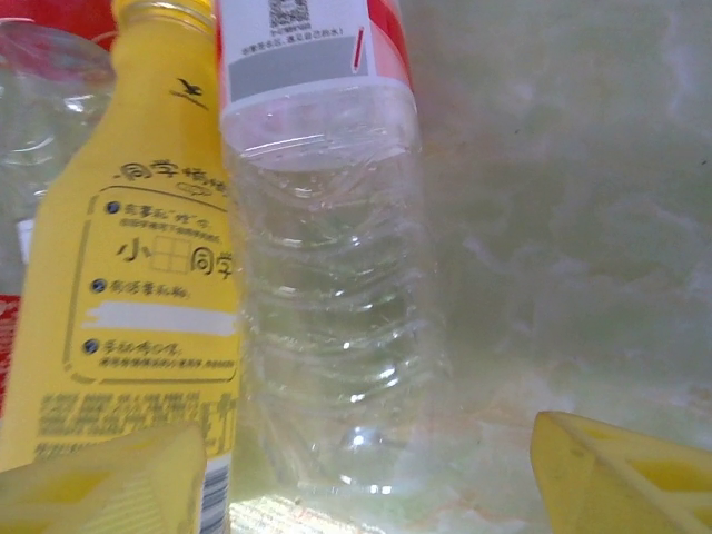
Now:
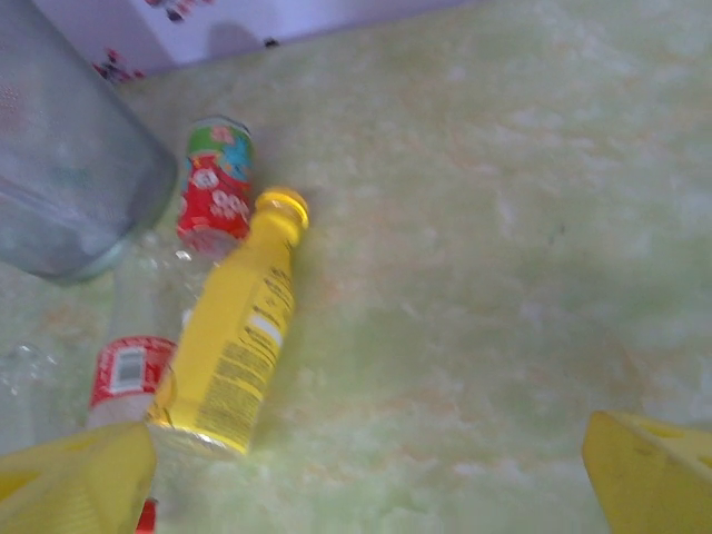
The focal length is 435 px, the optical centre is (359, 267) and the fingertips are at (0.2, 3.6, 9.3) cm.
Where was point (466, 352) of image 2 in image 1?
[583, 345]
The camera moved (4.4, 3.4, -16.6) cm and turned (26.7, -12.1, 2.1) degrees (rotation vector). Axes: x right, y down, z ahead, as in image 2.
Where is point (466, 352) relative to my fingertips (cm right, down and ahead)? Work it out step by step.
In image 1: (583, 345)
Lens distortion: small
Corrected for the turn = (583, 345) rotated by (-26.7, 12.1, -2.1) degrees = (806, 619)
Disparity in x = 806 - 466 = 340 px
Pixels from centre = 806 - 359 = 447 px
Depth = (focal length * move right - pixels from centre * move ahead) / disparity = (435 * 4.4 - 447 * (-16.6)) / 340 = (1914 - (-7420.2)) / 340 = 9334.2 / 340 = 27.5 cm
Right of the camera = (x - centre x) * depth / focal length = (466 - 359) * 27.5 / 435 = 6.8 cm
Down from the camera = (y - centre y) * depth / focal length = (352 - 267) * 27.5 / 435 = 5.4 cm
Offset = (right, down, depth) - fingertips = (6.8, 5.4, 27.5) - (0.2, 3.6, 9.3) = (6.6, 1.8, 18.2) cm
Between the fingers? no
